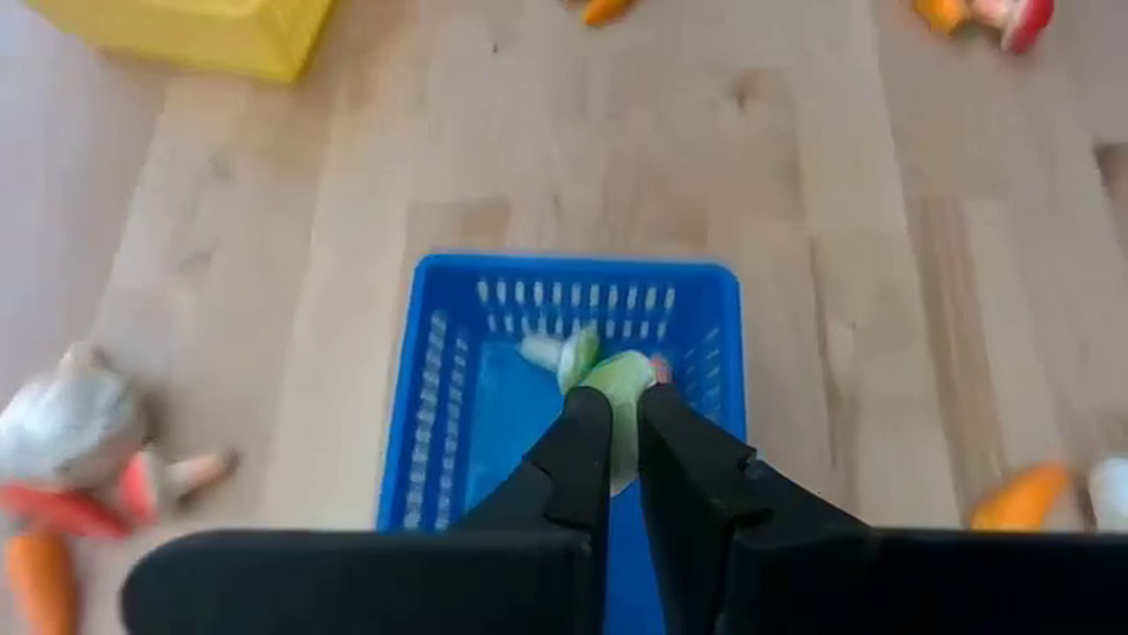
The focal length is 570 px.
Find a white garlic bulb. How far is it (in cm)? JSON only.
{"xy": [73, 417], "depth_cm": 20.9}
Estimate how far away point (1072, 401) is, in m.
0.235
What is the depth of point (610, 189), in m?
0.275
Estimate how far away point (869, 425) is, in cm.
23.4
